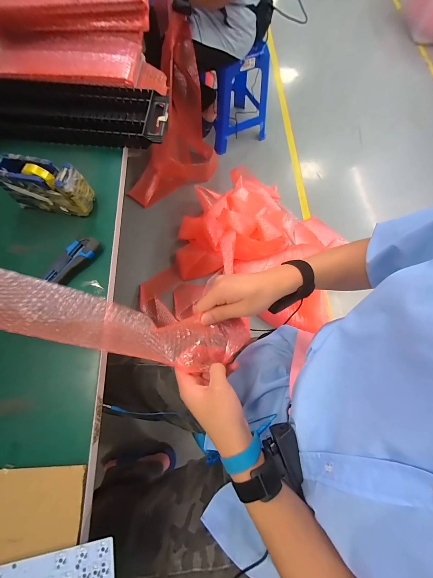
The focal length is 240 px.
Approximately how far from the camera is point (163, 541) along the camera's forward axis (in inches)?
14.80

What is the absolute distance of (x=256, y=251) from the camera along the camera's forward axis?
3.497 feet

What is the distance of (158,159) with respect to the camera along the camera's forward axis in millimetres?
1316

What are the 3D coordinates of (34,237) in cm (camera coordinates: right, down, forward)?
(-35.0, -9.9, 46.5)

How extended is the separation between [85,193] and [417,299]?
1.607 ft

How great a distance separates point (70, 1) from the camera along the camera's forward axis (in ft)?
1.729

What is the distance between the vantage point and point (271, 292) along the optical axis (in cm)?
35.2

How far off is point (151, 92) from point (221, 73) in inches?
33.49

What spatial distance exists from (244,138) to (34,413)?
1562mm

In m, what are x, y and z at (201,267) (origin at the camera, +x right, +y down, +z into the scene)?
(-0.071, -0.103, 1.164)

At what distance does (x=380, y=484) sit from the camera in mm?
201

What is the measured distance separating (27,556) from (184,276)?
3.185 feet

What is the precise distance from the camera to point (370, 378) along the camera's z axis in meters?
0.245

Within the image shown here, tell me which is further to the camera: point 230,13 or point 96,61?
point 230,13

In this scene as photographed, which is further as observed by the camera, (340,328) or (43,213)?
(43,213)

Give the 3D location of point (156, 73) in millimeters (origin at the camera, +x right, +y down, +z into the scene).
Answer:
(-148, -535, 602)

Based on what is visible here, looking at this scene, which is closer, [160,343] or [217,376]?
[217,376]

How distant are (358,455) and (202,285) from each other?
976 mm

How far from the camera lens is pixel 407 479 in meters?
0.183

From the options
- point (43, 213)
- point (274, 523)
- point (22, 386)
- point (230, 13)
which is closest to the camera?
point (274, 523)

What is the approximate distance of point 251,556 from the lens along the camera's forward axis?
349 mm

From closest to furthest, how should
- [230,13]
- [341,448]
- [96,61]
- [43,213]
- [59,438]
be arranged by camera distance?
[341,448], [59,438], [43,213], [96,61], [230,13]

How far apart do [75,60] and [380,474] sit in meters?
0.884
